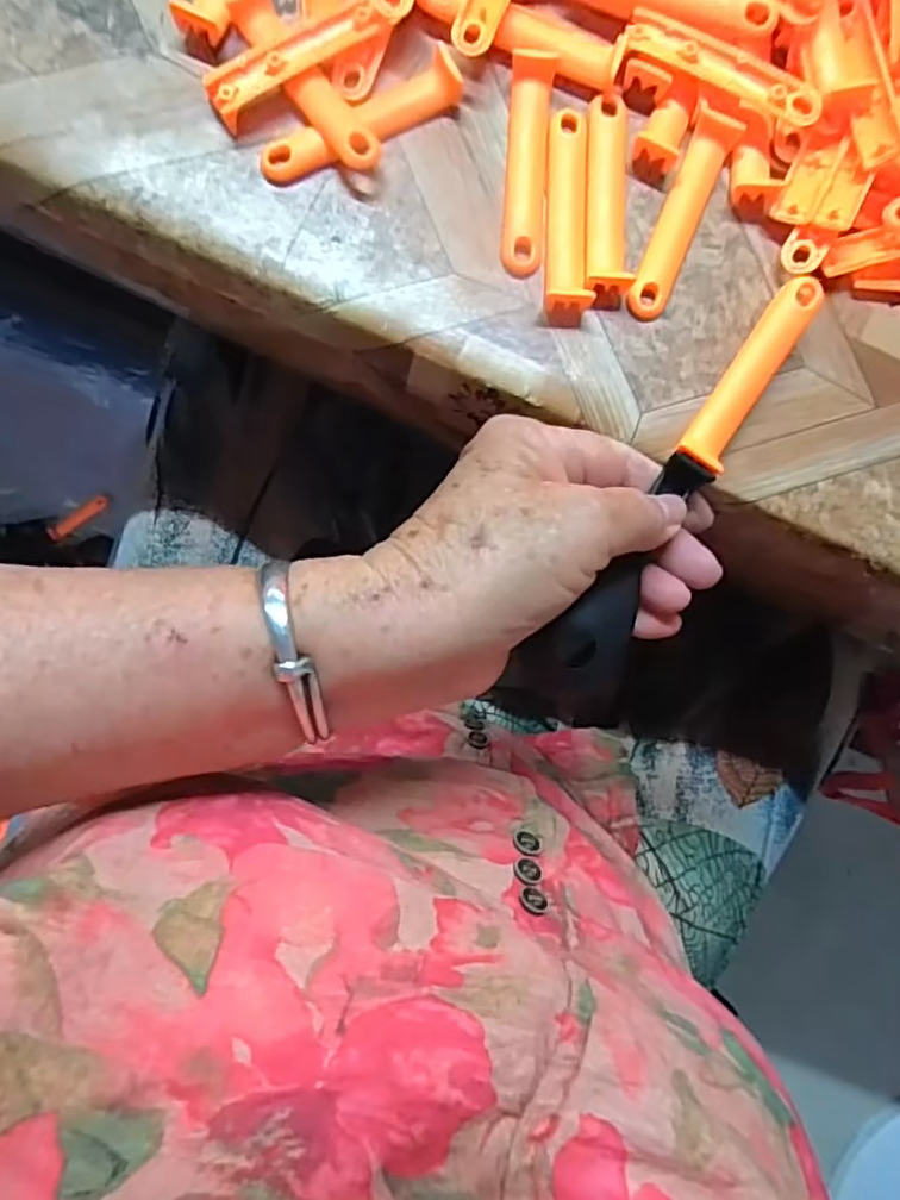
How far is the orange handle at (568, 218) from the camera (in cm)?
26.2
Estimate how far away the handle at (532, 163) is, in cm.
26.3
